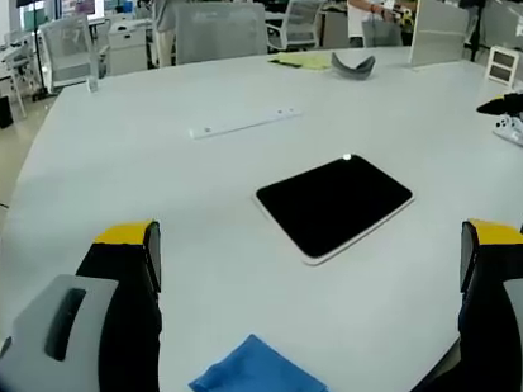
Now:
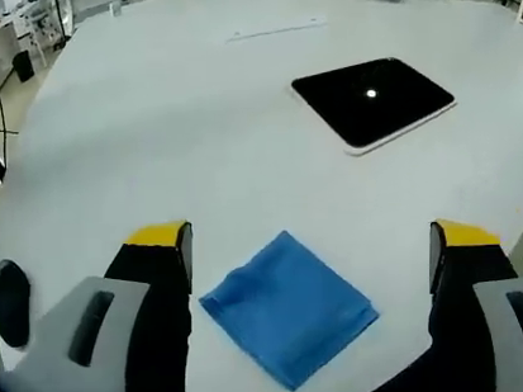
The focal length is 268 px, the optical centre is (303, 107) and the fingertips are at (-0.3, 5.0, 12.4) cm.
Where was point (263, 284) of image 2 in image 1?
[237, 375]
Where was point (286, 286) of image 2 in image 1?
[256, 376]
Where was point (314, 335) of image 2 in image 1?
out of view
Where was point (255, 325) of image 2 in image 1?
out of view
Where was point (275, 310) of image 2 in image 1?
out of view
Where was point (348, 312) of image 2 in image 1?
out of view
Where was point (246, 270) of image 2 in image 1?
[223, 365]
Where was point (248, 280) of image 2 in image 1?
[225, 373]
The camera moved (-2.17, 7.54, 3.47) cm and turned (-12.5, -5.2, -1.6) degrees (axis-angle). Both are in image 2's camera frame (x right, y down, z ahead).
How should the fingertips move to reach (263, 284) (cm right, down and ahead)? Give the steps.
Match in image 1: (237, 375)
Lens distortion: too large to triangulate
Depth by eye ≈ 16.5 cm
Right of the camera ≈ -2.9 cm
Down from the camera ≈ 13.0 cm
From the fingertips = (right, down, depth) - fingertips = (-2.9, 13.0, 16.5) - (-0.3, 5.0, 12.4) = (-2.6, 8.0, 4.1) cm
Between the fingers? no
